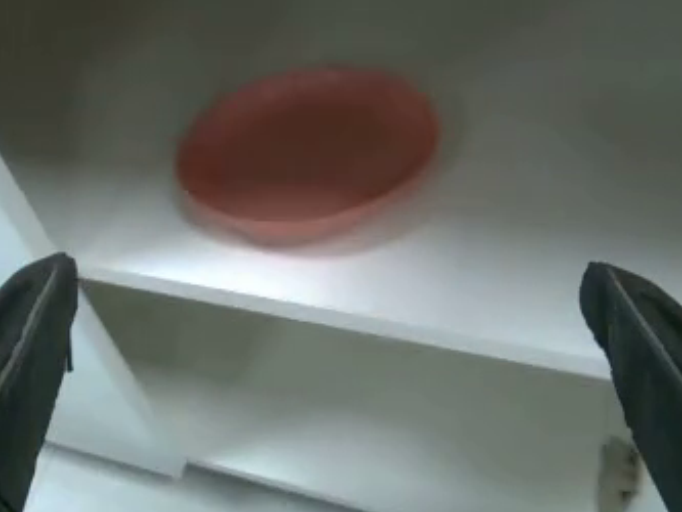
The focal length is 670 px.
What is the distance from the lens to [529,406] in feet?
2.008

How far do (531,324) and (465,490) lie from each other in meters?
0.261

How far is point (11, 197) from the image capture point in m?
0.340

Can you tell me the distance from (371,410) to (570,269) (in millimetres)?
294

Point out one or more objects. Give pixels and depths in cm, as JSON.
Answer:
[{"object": "red plate", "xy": [308, 150], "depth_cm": 44.9}]

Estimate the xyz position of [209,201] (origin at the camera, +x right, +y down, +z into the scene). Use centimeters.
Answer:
(-8.3, -3.4, 42.2)

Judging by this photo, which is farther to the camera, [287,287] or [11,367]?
[287,287]

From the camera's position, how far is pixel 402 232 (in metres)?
0.414

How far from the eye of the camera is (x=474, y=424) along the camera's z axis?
606 mm

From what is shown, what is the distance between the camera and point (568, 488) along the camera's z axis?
558 millimetres

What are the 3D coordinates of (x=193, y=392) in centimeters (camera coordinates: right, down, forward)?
(-14.8, 13.7, 65.8)

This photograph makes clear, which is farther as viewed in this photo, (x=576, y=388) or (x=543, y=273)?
(x=576, y=388)

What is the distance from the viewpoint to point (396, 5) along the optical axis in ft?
1.794

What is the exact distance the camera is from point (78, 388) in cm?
50.3

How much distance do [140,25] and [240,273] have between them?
0.288 meters

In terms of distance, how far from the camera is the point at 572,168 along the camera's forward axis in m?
0.428

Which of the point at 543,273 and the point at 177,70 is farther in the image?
the point at 177,70

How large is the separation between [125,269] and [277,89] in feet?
0.554
